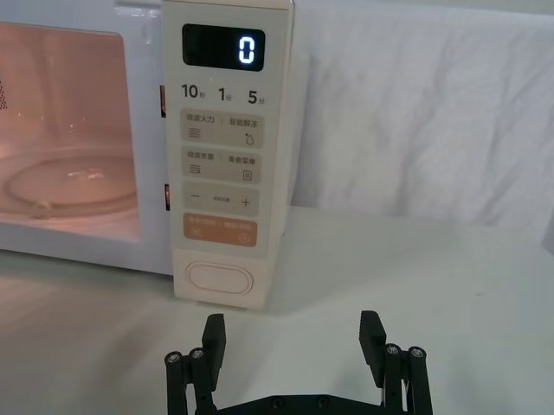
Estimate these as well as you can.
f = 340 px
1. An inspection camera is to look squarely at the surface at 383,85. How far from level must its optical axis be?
2 deg.
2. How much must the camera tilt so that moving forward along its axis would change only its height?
65 deg.
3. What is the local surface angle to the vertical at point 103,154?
86 deg.
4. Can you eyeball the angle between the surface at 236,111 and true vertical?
1 deg.
